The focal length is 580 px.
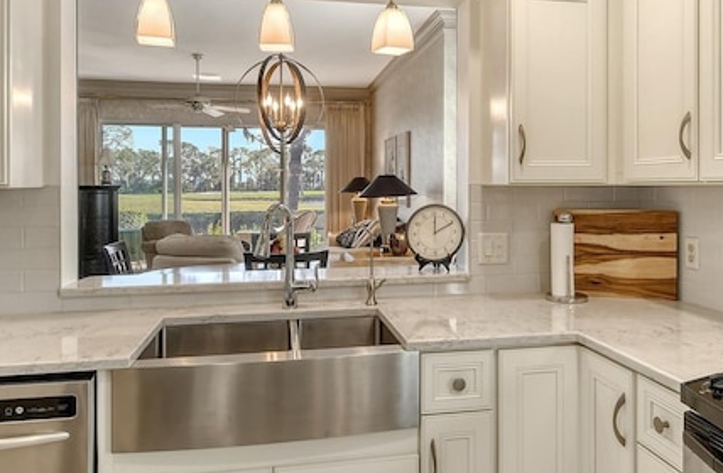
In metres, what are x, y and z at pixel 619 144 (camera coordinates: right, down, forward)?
(0.94, -0.34, 2.07)

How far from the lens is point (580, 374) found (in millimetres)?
1751

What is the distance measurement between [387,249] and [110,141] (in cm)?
474

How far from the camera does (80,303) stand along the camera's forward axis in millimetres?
2173

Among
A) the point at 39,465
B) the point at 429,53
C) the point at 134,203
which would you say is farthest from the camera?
the point at 134,203

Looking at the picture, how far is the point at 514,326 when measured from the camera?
183 centimetres

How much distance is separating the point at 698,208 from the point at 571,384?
0.89 metres

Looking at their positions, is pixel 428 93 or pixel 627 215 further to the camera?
pixel 428 93

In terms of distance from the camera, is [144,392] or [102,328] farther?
[102,328]

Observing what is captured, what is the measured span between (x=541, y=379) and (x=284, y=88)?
1.62 meters

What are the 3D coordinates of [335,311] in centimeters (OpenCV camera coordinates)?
(-9, 27, 214)

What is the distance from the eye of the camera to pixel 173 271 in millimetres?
2652

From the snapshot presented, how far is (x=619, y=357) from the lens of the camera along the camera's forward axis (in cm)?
154

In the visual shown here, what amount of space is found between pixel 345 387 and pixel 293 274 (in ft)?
2.08

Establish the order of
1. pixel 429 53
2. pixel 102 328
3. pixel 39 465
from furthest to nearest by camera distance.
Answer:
pixel 429 53 > pixel 102 328 > pixel 39 465

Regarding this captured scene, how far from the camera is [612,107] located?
2.06 meters

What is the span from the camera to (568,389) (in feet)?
5.74

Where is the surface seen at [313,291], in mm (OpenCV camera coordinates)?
(-177, 202, 2223)

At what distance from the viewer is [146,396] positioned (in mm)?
1596

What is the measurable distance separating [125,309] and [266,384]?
829 millimetres

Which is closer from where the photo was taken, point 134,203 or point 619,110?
point 619,110

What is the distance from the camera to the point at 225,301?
2.25 m

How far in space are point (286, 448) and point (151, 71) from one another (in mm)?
6074
